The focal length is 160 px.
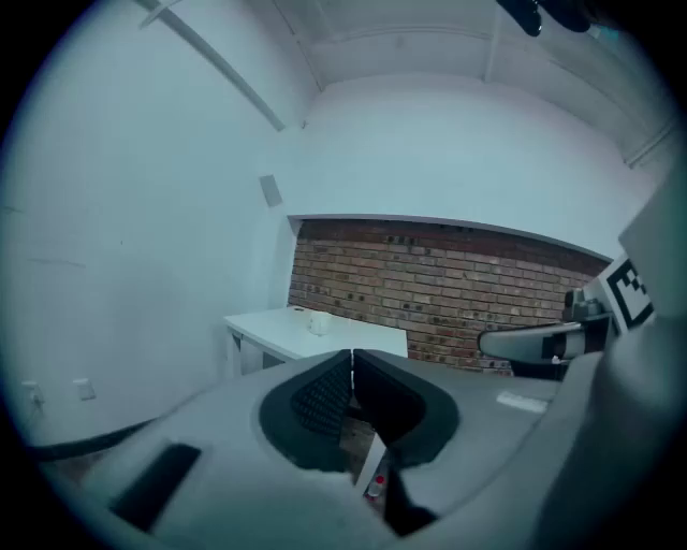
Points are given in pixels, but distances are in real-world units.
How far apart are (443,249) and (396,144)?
755mm

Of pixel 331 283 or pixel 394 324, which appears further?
pixel 331 283

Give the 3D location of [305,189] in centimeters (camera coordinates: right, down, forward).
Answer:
(-29.3, -61.0, 107.3)

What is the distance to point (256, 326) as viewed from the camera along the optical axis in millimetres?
649

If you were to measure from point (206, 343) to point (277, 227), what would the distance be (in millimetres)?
874

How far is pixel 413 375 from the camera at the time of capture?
0.069 metres

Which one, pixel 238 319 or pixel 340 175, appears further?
pixel 340 175

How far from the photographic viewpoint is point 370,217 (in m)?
0.966

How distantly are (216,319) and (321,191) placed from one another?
105.8cm

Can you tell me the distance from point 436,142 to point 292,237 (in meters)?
1.217

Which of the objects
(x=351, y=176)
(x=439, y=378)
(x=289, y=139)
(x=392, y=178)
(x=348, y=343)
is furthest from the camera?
(x=289, y=139)

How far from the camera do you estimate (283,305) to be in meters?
1.192

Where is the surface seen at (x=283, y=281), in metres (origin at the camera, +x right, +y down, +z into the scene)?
(-0.467, 0.059, 1.172)

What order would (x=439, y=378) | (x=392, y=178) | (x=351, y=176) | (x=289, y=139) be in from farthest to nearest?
(x=289, y=139) → (x=351, y=176) → (x=392, y=178) → (x=439, y=378)

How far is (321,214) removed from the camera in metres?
1.026

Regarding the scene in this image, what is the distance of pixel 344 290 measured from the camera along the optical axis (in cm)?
107.6

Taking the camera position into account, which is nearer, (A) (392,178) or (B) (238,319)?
(B) (238,319)

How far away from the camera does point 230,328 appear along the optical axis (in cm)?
62.9

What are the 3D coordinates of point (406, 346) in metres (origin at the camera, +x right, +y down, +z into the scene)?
(0.270, 0.325, 0.669)

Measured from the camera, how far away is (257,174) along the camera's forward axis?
36.58 inches

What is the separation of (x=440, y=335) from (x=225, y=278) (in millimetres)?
1334

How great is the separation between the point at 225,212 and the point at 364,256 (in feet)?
2.957

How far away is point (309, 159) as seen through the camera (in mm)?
1091
